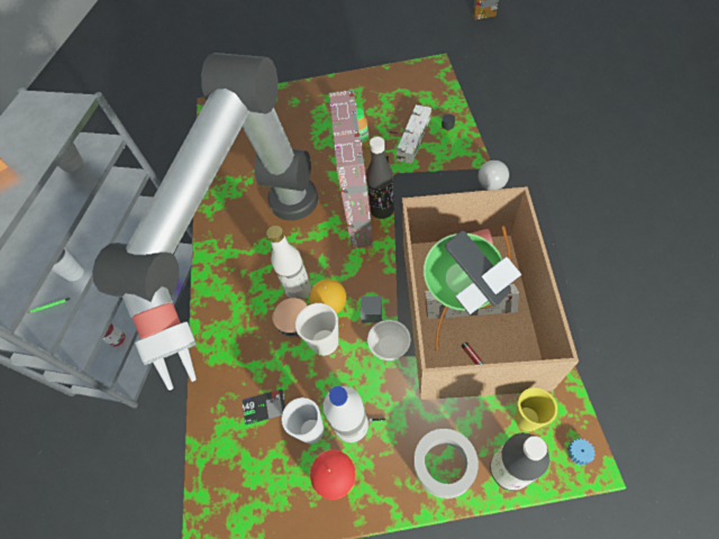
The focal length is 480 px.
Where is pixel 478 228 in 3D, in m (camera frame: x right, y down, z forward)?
(0.274, -0.095, 1.100)

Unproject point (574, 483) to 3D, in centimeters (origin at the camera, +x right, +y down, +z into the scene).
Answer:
(38.6, 38.4, 85.3)

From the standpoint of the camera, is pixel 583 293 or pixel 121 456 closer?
pixel 121 456

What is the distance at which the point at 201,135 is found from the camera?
834 millimetres

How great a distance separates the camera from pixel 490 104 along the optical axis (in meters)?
2.222

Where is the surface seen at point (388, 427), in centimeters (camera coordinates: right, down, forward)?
(5.6, 30.9, 93.2)

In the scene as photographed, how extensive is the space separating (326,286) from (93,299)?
0.894m

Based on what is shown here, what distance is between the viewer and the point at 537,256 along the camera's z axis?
943mm

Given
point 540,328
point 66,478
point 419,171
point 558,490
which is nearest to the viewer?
point 558,490

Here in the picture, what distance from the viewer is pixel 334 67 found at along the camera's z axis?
2465 mm

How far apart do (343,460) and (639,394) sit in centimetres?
112.2

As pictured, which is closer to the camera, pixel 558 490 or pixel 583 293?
pixel 558 490

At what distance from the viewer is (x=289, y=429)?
0.857 m

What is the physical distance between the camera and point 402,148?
4.131 ft

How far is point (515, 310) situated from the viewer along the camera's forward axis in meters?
1.006

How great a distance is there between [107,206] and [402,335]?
3.461 feet

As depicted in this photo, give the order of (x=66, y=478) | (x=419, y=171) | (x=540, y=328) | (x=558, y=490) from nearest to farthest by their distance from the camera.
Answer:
(x=558, y=490) < (x=540, y=328) < (x=419, y=171) < (x=66, y=478)

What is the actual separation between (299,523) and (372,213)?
0.702 metres

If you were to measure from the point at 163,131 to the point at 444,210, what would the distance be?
1.811 metres

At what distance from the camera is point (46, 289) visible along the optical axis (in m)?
1.344

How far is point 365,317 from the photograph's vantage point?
1025 millimetres

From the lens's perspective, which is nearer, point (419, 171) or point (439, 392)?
point (439, 392)

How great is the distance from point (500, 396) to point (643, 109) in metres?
1.814
